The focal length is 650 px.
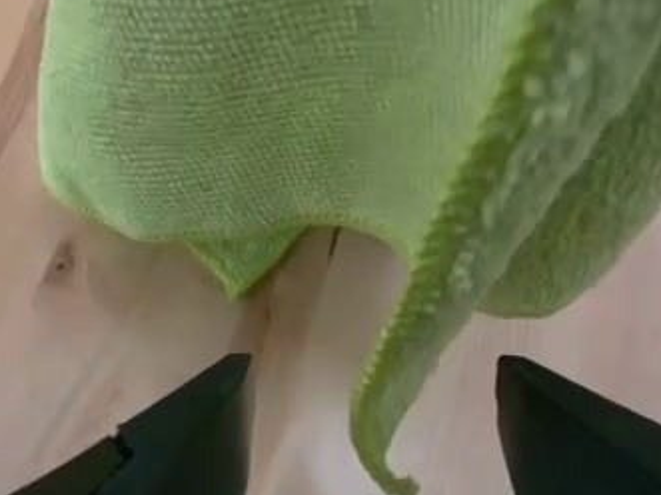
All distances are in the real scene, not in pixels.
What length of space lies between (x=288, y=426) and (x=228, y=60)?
0.118 meters

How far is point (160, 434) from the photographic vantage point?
2.90 inches

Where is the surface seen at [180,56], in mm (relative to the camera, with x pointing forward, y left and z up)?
(125, 29, 37)

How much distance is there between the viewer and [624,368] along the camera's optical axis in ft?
0.745

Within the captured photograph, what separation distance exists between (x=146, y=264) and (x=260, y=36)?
0.111 metres

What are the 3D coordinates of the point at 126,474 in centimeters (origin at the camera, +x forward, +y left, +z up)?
(6.4, 2.1, -2.3)

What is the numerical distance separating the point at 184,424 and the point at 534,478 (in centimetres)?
4.9

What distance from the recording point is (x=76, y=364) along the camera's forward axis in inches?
7.76

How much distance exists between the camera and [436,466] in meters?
0.203

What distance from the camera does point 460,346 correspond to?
0.220 m

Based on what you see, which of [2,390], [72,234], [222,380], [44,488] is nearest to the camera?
[44,488]

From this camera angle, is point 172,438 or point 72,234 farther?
point 72,234

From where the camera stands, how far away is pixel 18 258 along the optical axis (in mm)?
206

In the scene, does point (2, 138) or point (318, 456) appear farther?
point (2, 138)

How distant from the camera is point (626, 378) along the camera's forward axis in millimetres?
225

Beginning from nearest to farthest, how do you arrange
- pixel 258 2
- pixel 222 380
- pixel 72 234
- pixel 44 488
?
pixel 44 488, pixel 222 380, pixel 258 2, pixel 72 234

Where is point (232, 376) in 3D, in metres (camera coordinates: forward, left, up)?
(0.095, 0.015, -0.019)

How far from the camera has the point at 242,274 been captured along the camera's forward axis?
0.679 feet

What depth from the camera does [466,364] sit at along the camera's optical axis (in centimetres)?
21.8

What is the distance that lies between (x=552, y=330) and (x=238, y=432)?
0.164 m

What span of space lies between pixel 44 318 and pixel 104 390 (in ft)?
0.099

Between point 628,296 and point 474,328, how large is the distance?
6.2 centimetres

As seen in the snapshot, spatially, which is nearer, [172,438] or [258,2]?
[172,438]
